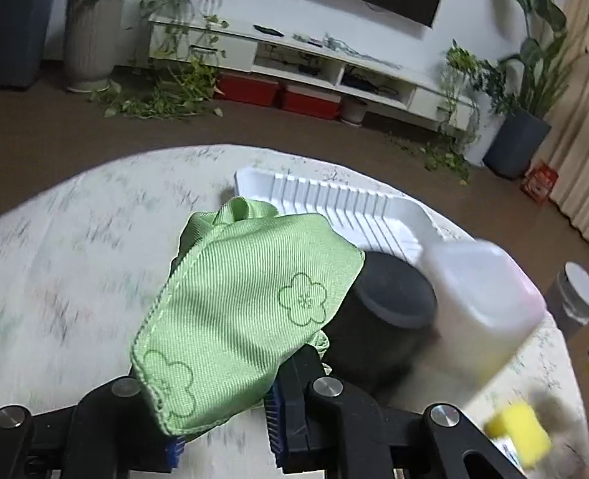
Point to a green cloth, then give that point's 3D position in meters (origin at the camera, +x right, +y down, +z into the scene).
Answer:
(247, 310), at (-0.011, 0.017, 0.092)

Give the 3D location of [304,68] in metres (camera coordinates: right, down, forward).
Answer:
(0.082, -0.948, 2.015)

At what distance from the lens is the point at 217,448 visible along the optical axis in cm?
21.9

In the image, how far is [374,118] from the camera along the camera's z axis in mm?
2292

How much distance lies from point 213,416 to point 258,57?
204.0cm

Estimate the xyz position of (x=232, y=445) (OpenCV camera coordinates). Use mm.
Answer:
(-35, 135, 225)

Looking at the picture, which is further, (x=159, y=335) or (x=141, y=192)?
(x=141, y=192)

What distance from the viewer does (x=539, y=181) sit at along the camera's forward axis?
96.25 inches

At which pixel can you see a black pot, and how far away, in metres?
(384, 316), 0.200 metres

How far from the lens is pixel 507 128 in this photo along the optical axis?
2.348m

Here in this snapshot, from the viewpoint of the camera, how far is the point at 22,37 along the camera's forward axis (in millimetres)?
1245

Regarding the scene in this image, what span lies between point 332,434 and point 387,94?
2356mm

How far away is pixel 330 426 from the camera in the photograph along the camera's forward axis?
75mm

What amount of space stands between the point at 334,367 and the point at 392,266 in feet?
0.233

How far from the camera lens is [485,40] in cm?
223.3

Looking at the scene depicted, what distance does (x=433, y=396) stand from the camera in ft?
0.845

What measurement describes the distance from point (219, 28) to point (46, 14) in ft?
2.865

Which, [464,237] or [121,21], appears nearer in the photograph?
[464,237]

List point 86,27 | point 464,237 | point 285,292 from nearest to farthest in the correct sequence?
point 285,292, point 464,237, point 86,27
